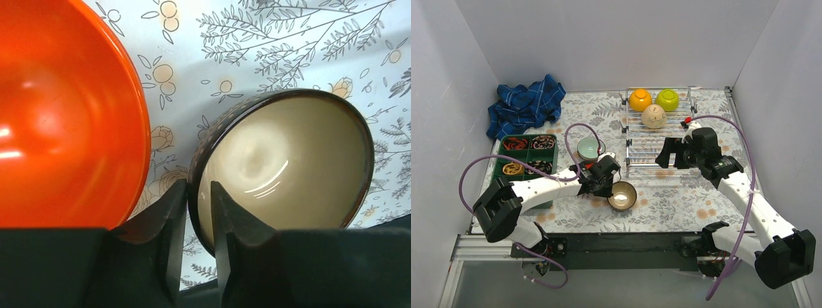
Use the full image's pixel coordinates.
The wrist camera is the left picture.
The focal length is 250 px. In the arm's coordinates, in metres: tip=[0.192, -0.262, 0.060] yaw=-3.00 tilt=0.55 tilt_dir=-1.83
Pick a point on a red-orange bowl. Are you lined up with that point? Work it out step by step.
Red-orange bowl: pixel (65, 115)
Going straight down, the gripper lands at: (185, 160)
Gap right in the image ≈ -0.076 m
Gap up in the image ≈ 0.038 m
Image right, in the arm's axes = (cos(yaw), sin(yaw)) = (cos(-3.00), sin(-3.00)) = (-0.990, -0.141)
Image up, in the arm's axes = (-sin(yaw), cos(yaw)) = (0.141, -0.990)
Move = gap right × image right + gap up × image up = -0.076 × (-0.990, -0.141) + 0.038 × (0.141, -0.990) = (0.081, -0.027) m
Goal = tip + move = (0.192, -0.262) + (0.081, -0.027) = (0.273, -0.289) m
Length of the move = √(0.081² + (-0.027)²) = 0.085 m
Lined up (within 0.02 m)? 0.085 ≥ 0.02, so no
